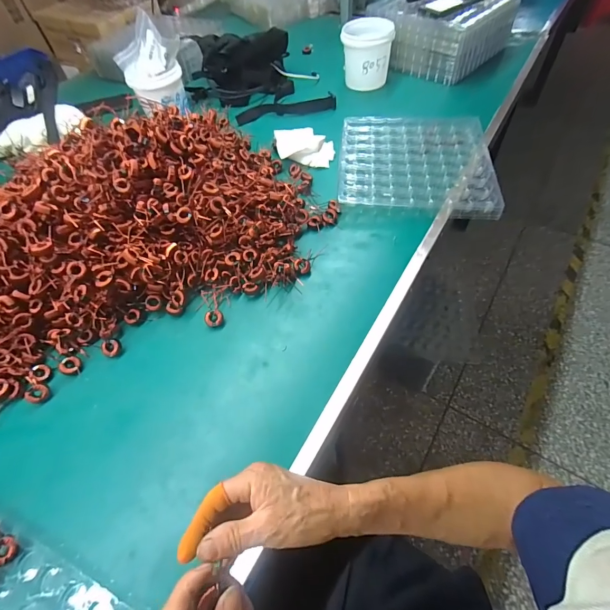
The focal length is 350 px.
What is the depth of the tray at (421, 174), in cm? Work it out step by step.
Edges: (338, 168), (495, 172)
True span: about 31.4 cm
Apparent span = sqrt((495 - 338)^2 + (172 - 168)^2) = 157 px
Distance from the camera = focal length * true span / apparent span = 350 * 31.4 / 157 = 70.0 cm
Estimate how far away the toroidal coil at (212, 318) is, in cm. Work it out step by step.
Edges: (204, 318), (224, 318)
True span: about 3.0 cm
Apparent span = 224 - 204 = 20 px
Distance from the camera = focal length * true span / apparent span = 350 * 3.0 / 20 = 52.5 cm
